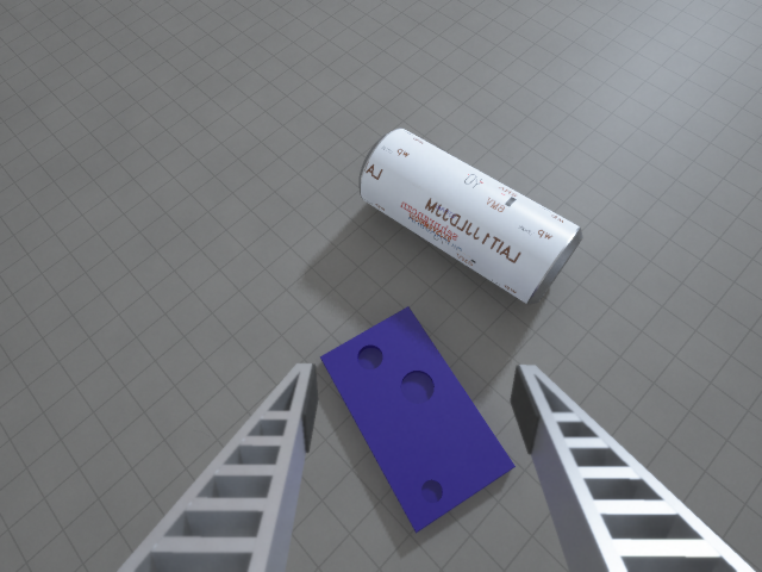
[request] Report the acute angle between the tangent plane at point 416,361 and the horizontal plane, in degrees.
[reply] approximately 0°
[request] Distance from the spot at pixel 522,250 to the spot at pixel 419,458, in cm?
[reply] approximately 12 cm
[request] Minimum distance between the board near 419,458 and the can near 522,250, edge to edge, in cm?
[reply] approximately 4 cm
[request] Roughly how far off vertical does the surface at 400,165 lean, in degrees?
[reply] approximately 71°
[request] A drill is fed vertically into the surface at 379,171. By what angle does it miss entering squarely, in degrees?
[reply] approximately 40°
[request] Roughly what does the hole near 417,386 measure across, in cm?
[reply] approximately 2 cm
